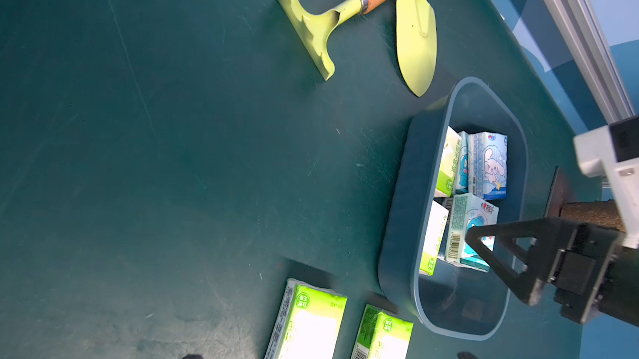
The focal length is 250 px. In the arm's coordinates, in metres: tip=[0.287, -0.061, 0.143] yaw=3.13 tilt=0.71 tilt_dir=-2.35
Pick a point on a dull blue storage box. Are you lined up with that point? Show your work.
Dull blue storage box: at (456, 300)
Spot straight below the gripper: (251, 278)
Error right in the image ≈ 0.247 m
Error up in the image ≈ -0.053 m
Image right, in the arm's axes = (cos(yaw), sin(yaw)) = (cos(3.13), sin(3.13)) = (-1.000, 0.012)
Image up, in the arm's axes = (-sin(yaw), cos(yaw)) = (-0.012, -1.000)
Move = error right · image right + error up · image up = 0.247 · (-1.000, 0.012) + (-0.053) · (-0.012, -1.000) = (-0.246, 0.056) m
Goal = tip + move = (0.287, -0.061) + (-0.246, 0.056) = (0.041, -0.005) m
Length of the move = √((-0.246)² + 0.056²) = 0.252 m
Lined up (within 0.02 m)? 0.252 ≥ 0.02, so no
